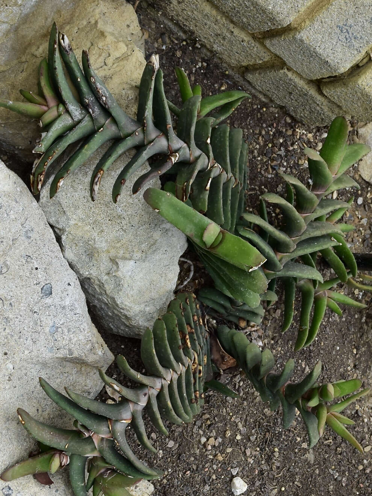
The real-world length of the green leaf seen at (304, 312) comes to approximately 0.12 m.
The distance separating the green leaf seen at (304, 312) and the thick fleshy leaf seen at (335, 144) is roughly 0.31 m.
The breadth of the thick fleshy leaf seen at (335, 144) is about 0.03 m.
